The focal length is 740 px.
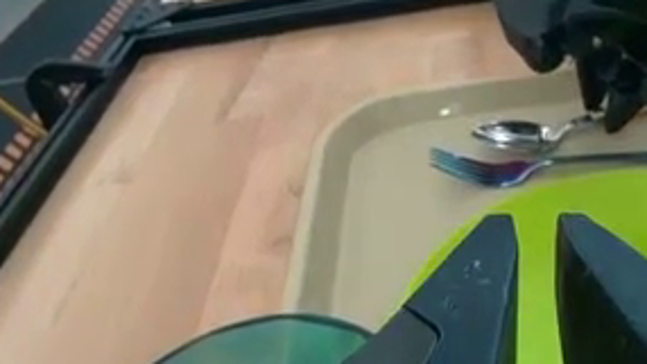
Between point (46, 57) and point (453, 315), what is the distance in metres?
3.248

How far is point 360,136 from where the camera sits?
56.4 cm

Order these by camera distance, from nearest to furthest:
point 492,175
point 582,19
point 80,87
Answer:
point 582,19 → point 492,175 → point 80,87

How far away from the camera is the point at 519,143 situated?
50.7 centimetres

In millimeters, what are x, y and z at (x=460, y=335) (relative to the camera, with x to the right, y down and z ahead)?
(13, 15, 69)

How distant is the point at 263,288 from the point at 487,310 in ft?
1.317

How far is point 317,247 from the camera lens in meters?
0.463

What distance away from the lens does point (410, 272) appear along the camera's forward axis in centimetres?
44.3

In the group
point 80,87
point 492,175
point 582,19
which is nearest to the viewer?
point 582,19

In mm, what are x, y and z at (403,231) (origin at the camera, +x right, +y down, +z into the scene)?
(53, 32, 475)

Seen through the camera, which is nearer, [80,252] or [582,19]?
[582,19]

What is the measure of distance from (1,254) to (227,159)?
16.5cm

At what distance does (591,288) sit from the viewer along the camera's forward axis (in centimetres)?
8.0

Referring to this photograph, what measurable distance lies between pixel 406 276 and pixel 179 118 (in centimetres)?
30.8

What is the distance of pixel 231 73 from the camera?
71.6cm

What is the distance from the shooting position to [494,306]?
0.075 m

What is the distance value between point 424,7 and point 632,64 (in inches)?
13.52

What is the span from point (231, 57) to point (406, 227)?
1.112 feet

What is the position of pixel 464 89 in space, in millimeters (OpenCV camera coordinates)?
(111, -72, 560)

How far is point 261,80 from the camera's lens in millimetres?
690

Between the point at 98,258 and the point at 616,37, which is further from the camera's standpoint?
the point at 98,258

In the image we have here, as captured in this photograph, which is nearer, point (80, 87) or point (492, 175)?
point (492, 175)

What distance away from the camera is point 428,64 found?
63.8 cm
